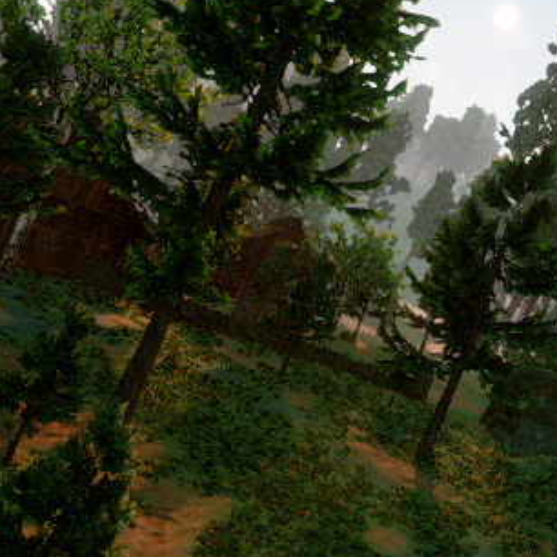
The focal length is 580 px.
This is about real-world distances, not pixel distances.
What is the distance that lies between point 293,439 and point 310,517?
4721mm

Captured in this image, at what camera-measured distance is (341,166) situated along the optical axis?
49.7 ft

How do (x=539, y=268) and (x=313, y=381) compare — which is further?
(x=313, y=381)

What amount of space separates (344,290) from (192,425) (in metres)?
26.8

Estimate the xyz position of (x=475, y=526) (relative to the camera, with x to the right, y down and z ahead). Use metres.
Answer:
(6.78, 8.40, 19.49)

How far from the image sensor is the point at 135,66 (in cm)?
2200

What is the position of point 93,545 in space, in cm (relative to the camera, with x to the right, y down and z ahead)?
(-225, 337, 819)

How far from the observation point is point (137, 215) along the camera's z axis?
106 ft

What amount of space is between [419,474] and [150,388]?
10.8m

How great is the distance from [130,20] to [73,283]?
514 inches

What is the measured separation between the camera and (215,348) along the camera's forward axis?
29.0 metres

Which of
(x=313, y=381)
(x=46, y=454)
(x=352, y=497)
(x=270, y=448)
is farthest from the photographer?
(x=313, y=381)

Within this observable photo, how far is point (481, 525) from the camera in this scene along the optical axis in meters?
19.6

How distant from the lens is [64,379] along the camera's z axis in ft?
46.8

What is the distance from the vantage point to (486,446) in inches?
1184

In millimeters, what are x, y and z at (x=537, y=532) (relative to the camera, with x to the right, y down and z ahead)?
(9101, 8853, 19699)

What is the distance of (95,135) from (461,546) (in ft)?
52.0

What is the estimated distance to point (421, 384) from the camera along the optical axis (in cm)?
3629

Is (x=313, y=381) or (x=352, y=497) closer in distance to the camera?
(x=352, y=497)

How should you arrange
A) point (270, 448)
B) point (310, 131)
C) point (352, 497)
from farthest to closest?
point (270, 448) → point (352, 497) → point (310, 131)

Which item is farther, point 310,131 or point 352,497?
point 352,497

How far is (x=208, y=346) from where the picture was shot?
93.8 ft

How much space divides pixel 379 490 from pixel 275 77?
14250mm
